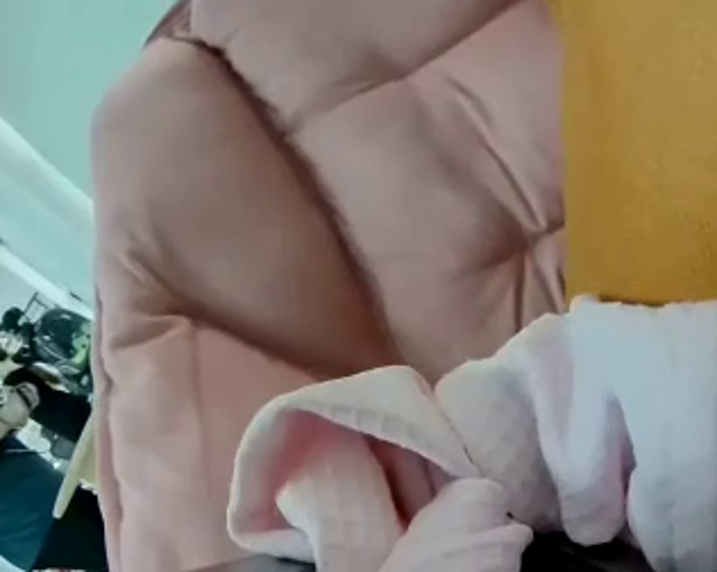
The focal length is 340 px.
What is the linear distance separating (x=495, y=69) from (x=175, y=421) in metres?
0.281

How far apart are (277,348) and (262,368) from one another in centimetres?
1.8

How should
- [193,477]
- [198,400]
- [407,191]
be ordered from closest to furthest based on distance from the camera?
[193,477] < [198,400] < [407,191]

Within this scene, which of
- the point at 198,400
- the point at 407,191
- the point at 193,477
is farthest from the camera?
the point at 407,191

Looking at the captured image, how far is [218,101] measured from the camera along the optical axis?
0.915 ft

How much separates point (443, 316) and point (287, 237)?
11.9 centimetres

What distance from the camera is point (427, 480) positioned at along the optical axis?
79 millimetres

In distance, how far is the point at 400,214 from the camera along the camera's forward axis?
22.8 cm

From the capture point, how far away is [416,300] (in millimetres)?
226

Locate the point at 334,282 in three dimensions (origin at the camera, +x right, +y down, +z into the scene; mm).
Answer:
(-16, -2, 243)

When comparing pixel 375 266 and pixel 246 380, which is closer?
pixel 246 380

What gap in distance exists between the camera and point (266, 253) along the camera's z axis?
0.785ft

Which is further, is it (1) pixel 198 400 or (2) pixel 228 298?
(2) pixel 228 298

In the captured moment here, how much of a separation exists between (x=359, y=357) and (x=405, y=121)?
16.1cm

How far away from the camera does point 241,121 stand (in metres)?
0.276

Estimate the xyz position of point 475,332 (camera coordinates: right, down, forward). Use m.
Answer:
(0.073, 0.028, 0.206)

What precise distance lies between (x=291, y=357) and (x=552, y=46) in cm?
25.6

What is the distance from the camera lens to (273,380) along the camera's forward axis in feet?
0.679

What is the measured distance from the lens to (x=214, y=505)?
0.148 meters

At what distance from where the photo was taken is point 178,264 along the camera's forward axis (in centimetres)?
23.2

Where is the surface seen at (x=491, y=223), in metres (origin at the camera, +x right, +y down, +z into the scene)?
(0.083, -0.043, 0.211)

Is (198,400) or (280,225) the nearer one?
(198,400)

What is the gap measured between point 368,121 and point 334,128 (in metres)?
0.026
